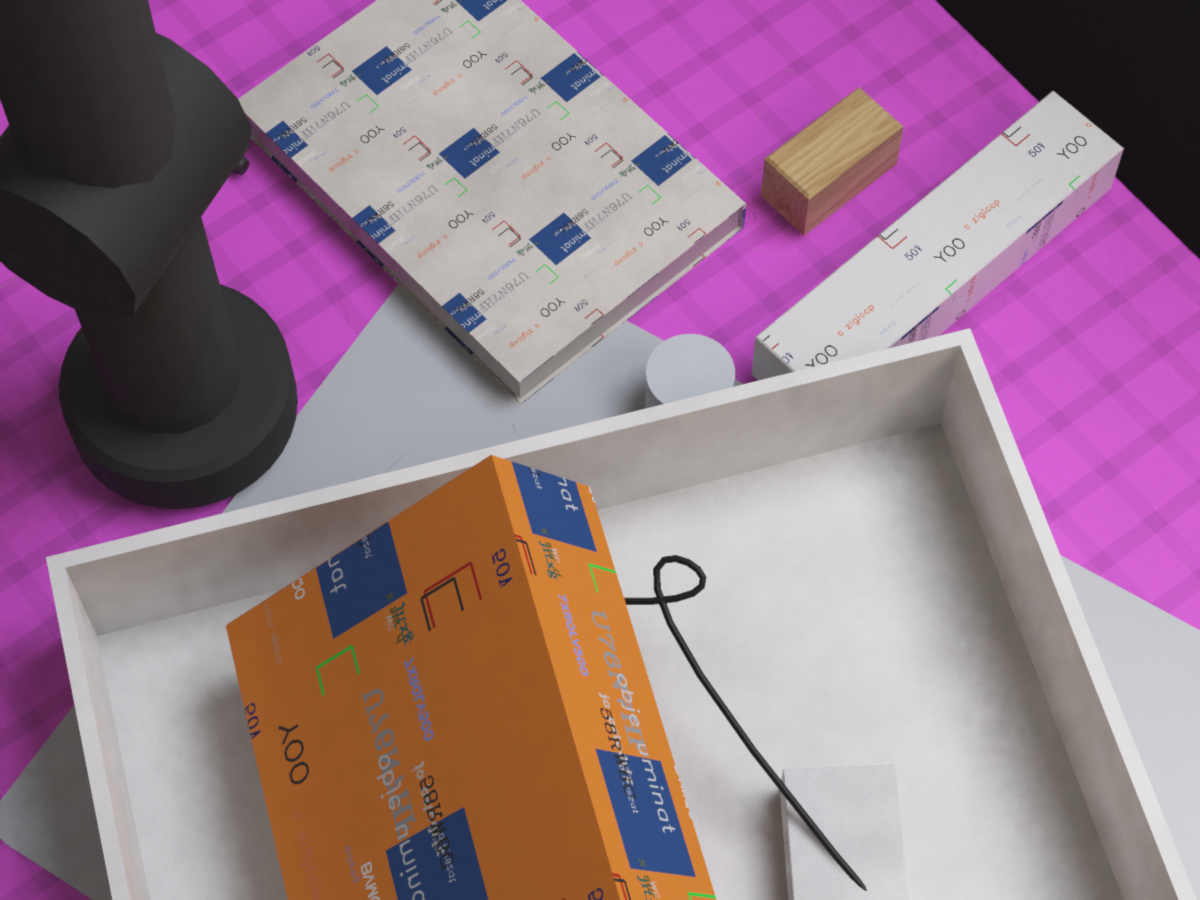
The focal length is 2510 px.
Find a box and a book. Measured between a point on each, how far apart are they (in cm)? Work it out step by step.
Box: pixel (950, 244), depth ≈ 114.0 cm
Book: pixel (492, 177), depth ≈ 117.5 cm
Difference in the image plane ≈ 21.2 cm
Depth difference = 117.5 - 114.0 = 3.5 cm
Total distance = sqrt(difference in the image plane^2 + depth difference^2) = sqrt(21.2^2 + 3.5^2) = 21.5 cm
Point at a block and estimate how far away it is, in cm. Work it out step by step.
Pixel: (831, 161)
Edge pixels: (772, 206), (889, 115)
Apparent size = sqrt((889 - 772)^2 + (206 - 115)^2) = 148 px
Physical size ≈ 6.9 cm
Distance from the camera = focal length * physical size / apparent size = 2510 * 6.9 / 148 = 117.0 cm
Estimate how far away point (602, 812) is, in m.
0.907
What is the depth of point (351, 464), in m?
1.131
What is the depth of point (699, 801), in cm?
105.5
